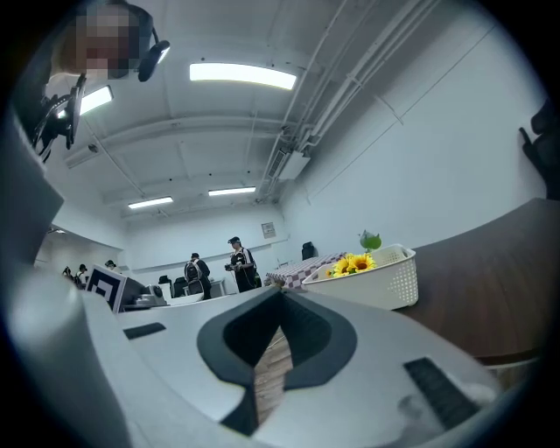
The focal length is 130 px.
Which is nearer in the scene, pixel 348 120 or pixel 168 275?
pixel 348 120

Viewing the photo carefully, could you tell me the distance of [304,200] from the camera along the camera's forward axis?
356.2 cm

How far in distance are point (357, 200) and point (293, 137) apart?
5.882 feet

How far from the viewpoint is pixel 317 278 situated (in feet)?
1.659

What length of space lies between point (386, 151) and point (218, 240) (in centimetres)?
460.6

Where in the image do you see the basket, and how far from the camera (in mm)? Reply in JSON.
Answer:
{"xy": [379, 282], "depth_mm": 278}

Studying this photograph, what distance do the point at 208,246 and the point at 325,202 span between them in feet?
11.906

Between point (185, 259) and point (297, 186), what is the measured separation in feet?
13.290

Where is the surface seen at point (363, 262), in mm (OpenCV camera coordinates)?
(269, 137, 385)

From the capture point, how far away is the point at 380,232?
1.798 m

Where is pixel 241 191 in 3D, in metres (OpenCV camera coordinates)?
(-1.044, -0.773, 3.246)

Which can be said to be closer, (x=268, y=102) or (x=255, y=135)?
(x=268, y=102)

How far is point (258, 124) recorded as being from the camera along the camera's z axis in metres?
2.257

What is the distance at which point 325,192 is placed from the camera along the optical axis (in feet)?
9.208

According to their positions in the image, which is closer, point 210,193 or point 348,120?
point 348,120

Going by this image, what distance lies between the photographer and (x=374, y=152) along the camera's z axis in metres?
1.623

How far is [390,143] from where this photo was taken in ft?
4.468

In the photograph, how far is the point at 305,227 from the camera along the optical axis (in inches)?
145.83
